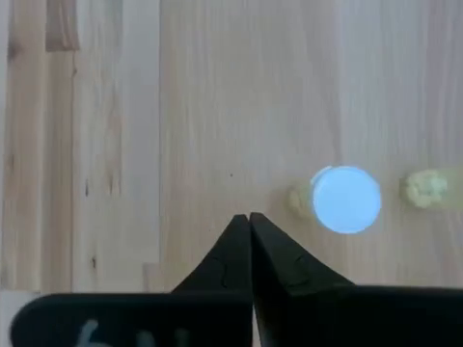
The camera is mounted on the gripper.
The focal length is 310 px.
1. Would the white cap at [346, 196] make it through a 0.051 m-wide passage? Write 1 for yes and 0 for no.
1
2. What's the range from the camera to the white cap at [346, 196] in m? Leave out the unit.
0.120
